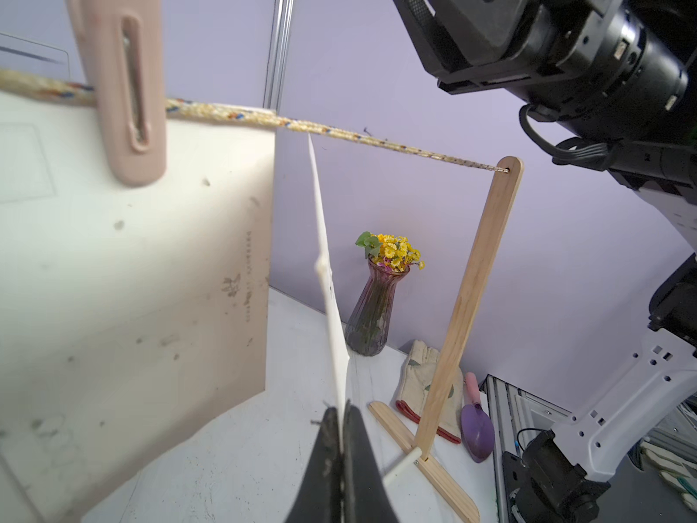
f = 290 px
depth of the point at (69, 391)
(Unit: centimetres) 10.0 cm
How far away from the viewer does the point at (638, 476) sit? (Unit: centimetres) 60.0 cm
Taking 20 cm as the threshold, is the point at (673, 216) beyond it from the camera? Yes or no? yes
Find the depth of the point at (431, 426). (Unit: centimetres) 47.8 cm
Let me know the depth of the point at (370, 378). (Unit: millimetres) 642 mm
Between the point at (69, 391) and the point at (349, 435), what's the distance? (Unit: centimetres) 9.8 cm
